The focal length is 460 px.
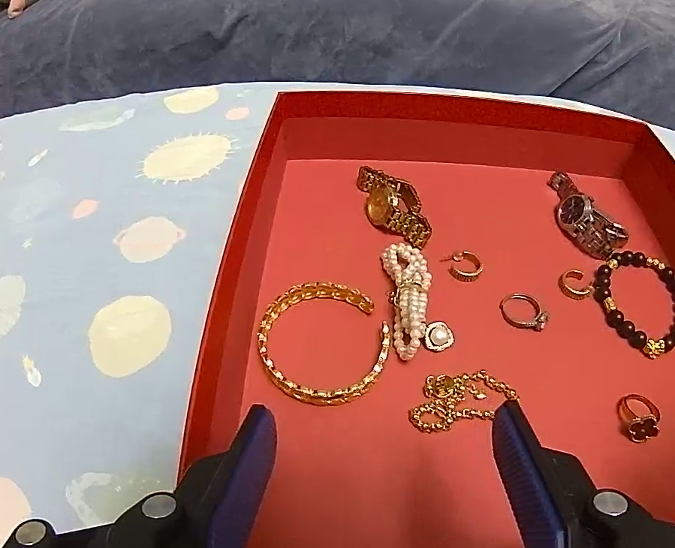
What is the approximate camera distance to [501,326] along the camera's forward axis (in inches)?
8.08

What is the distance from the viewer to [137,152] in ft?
1.020

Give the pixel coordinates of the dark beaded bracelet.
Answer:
(646, 305)

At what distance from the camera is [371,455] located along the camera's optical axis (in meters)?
0.168

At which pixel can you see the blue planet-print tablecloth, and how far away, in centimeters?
(8, 320), 21.4 centimeters

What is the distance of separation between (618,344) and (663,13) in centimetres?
89.7

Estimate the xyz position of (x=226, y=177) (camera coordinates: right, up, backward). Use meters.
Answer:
(-0.071, 0.061, -0.284)

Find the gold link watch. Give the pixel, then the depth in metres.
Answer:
(395,205), 0.246 metres

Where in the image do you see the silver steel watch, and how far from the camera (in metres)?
(586, 223), 0.235 metres

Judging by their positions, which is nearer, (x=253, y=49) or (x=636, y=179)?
(x=636, y=179)

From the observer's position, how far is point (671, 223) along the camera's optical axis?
0.224 meters

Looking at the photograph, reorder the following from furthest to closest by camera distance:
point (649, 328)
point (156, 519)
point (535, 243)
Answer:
point (535, 243), point (649, 328), point (156, 519)

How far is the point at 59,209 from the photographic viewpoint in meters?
0.272

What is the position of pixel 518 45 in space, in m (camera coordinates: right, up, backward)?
(0.295, 0.393, -0.678)

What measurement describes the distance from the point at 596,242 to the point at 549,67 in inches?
24.12

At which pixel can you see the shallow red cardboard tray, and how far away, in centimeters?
(233, 245), 18.0 centimeters

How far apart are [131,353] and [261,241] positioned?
83 mm

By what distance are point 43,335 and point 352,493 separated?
0.174 meters

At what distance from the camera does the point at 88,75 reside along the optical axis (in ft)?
2.454

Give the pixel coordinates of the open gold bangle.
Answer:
[320,347]

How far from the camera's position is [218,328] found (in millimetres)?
159

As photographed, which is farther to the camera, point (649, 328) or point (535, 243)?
point (535, 243)

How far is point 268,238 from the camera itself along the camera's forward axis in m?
0.240
